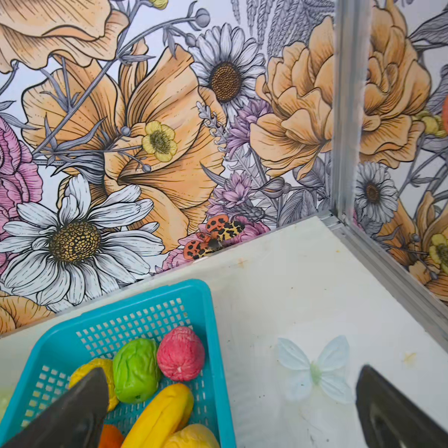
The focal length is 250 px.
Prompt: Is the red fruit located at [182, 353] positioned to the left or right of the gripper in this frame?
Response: Left.

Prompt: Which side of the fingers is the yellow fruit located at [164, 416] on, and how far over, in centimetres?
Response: Approximately 7.7 centimetres to the left.

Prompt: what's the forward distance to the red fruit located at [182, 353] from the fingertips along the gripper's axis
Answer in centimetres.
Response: Around 17.7 centimetres forward.

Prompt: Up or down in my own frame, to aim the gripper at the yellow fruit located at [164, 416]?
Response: It's down.

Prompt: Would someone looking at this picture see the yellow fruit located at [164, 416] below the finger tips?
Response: Yes.

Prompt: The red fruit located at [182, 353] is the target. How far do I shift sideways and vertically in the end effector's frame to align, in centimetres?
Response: The gripper should go 6.3 centimetres to the left and 19.8 centimetres down.

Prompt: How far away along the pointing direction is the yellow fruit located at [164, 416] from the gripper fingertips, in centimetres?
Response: 11.9 centimetres forward.

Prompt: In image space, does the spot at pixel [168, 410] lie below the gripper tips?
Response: Yes.

